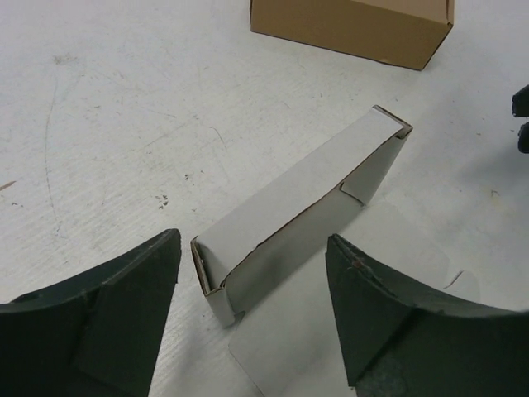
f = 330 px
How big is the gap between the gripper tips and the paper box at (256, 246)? 1.0 centimetres
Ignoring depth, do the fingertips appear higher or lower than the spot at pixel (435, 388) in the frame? higher
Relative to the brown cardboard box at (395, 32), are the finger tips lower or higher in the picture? lower
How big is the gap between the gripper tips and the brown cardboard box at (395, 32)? 25.7 centimetres
